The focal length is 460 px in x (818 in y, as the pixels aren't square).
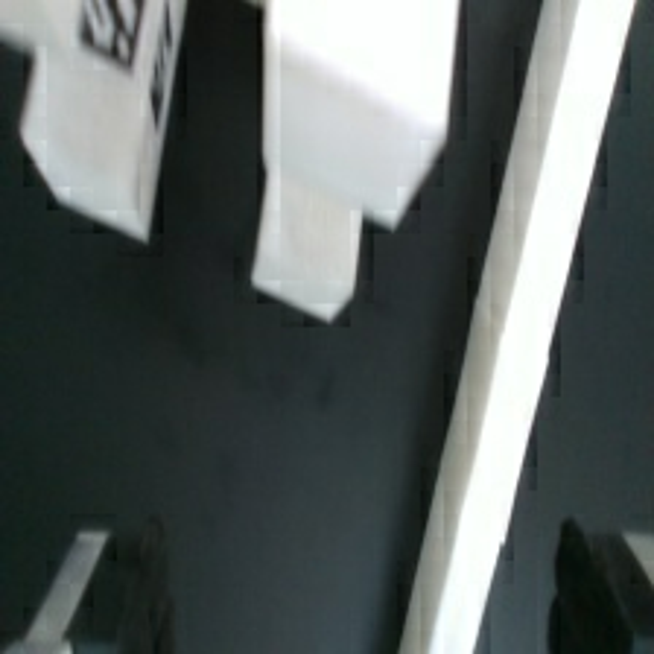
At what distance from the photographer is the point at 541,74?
0.627 feet

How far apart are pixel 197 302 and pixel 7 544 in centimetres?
11.9

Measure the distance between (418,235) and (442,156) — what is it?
0.87 inches

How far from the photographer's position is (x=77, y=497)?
0.22m

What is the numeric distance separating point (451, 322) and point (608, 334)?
0.255ft

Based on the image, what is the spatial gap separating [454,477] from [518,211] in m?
0.07

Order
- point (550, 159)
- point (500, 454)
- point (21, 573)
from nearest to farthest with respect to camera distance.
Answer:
point (550, 159) < point (500, 454) < point (21, 573)

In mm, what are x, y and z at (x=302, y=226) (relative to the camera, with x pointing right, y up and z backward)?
(-9, 17, -145)

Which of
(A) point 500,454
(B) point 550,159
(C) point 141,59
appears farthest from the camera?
(A) point 500,454

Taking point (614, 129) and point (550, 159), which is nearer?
point (550, 159)

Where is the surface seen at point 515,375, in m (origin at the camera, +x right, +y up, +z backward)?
(0.079, -0.013, -0.199)

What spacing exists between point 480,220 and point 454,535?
8.3 cm

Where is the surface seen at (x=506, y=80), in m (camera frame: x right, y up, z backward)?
(0.076, 0.059, -0.202)

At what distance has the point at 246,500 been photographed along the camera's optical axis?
0.753ft

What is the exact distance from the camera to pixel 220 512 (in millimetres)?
230

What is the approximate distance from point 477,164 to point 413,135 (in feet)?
0.46

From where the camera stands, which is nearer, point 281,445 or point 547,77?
point 547,77

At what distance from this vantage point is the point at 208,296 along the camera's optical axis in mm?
210

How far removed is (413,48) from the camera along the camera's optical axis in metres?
0.07

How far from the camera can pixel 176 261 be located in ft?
0.68

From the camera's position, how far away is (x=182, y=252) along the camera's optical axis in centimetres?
20.6

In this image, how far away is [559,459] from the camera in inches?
9.25

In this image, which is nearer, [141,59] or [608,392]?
[141,59]
